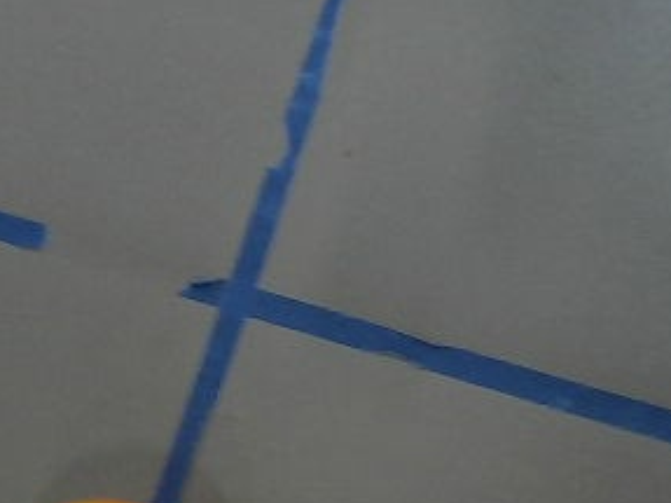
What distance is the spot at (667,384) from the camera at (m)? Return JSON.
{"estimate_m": 0.326}

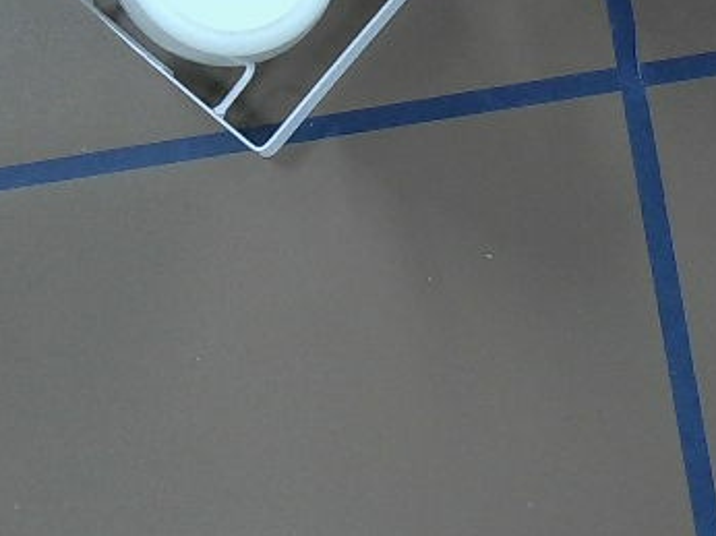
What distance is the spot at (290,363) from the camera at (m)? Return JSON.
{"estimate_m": 0.396}

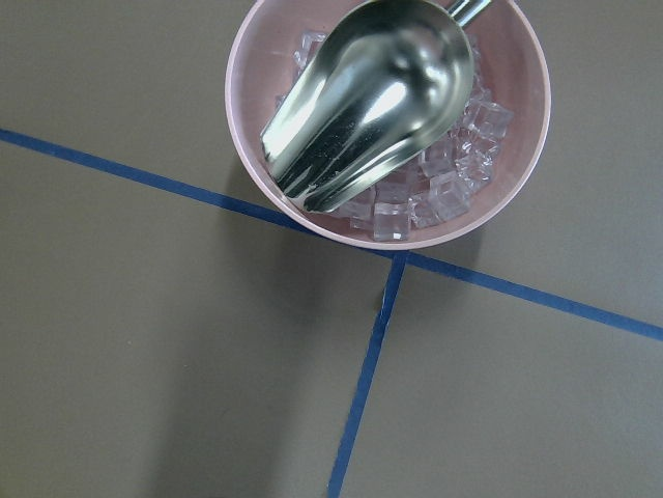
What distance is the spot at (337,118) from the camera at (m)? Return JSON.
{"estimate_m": 0.312}

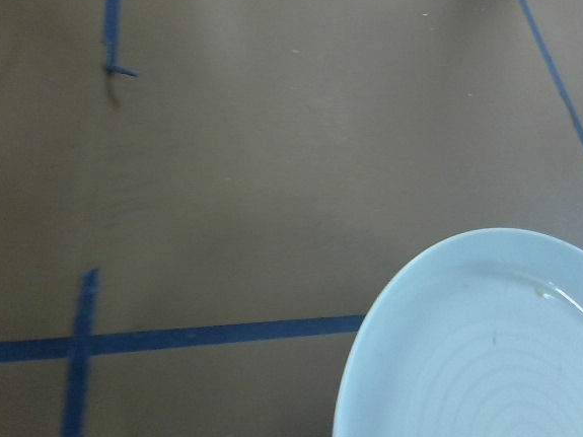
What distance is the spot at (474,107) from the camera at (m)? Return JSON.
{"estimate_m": 0.385}

